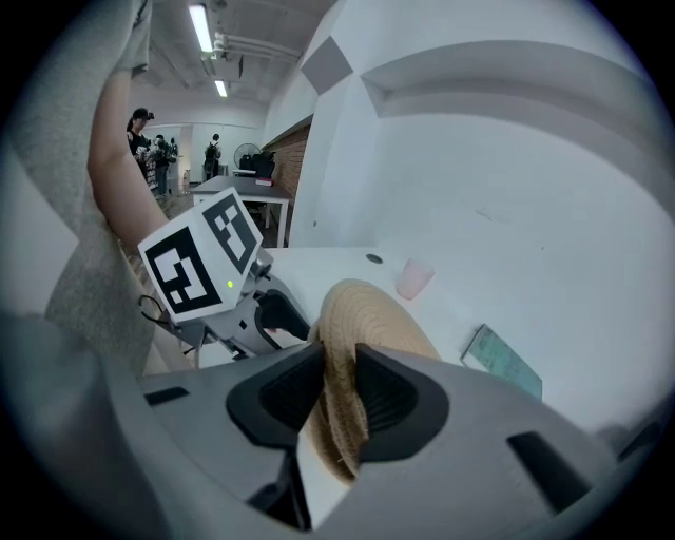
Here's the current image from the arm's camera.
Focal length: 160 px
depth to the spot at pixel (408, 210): 53.9cm
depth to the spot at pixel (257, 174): 212.5cm
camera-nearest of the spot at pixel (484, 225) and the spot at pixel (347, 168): The spot at pixel (484, 225)
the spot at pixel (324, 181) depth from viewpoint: 67.8cm
